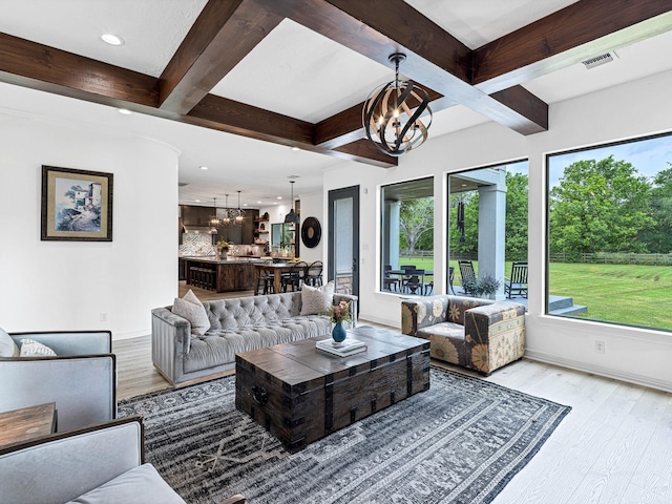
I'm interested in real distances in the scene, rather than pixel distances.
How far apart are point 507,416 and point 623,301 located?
209cm

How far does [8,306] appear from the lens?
4.13 m

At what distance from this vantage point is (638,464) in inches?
85.6

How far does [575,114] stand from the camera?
3.81 meters

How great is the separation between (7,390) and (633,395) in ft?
15.2

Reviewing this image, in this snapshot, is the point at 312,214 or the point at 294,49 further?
the point at 312,214

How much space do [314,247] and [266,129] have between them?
6132 mm

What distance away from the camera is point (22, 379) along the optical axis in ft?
6.40

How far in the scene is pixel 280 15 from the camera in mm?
1917

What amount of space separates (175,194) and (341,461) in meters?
4.81

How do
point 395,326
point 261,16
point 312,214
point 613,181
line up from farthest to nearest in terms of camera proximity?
point 312,214 > point 395,326 > point 613,181 > point 261,16

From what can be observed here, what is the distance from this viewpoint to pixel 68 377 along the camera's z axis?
205cm

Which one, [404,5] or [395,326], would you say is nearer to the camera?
[404,5]

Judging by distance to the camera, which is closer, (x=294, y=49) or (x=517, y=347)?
(x=294, y=49)

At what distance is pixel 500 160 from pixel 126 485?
15.6 feet

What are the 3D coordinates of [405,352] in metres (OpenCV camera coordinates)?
(0.59, 0.85, 2.99)

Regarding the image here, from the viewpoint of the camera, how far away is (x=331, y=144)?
4375mm

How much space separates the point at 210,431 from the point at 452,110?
4013 mm

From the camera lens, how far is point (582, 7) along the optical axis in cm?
225

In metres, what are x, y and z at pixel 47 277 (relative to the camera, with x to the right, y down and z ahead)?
(-3.58, 0.32, 4.38)

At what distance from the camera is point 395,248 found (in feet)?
19.7

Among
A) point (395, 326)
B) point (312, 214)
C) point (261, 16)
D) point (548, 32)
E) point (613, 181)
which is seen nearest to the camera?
point (261, 16)

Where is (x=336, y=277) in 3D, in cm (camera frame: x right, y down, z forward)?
(1, 50, 686)
